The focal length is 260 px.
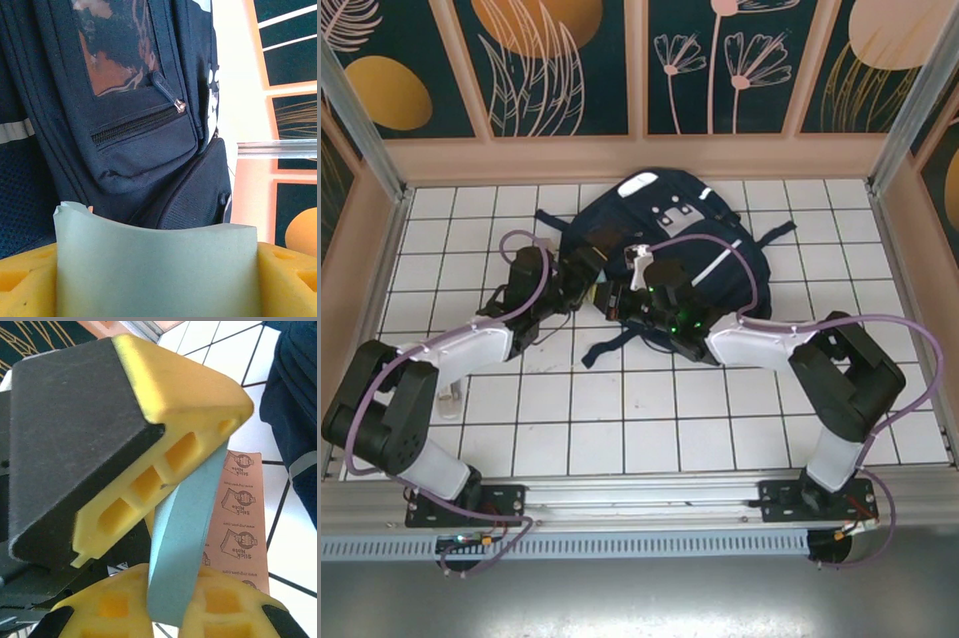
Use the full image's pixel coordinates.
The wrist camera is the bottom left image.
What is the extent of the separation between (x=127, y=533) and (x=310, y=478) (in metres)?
0.134

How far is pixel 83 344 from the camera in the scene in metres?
0.068

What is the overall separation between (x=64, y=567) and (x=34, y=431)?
31 mm

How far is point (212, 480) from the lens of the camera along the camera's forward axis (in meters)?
0.070

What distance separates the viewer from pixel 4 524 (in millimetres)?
65

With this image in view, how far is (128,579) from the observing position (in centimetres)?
7.7

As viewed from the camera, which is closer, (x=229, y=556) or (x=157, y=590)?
(x=157, y=590)

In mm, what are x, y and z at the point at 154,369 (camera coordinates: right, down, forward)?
(-1, -24, 58)

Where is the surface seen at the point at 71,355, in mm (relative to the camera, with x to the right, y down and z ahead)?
(-22, -32, 67)

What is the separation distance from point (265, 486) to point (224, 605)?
199mm

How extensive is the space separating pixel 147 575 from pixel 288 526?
17.8 centimetres

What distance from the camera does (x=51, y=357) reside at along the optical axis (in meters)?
0.069

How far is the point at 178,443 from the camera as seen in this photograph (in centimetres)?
6.6

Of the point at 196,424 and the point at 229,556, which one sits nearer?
the point at 196,424

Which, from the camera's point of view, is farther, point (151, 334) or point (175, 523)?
point (151, 334)

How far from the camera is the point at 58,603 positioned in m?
0.066

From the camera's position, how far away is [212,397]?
6.1 centimetres

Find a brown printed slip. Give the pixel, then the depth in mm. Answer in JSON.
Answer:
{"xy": [242, 512], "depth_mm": 120}
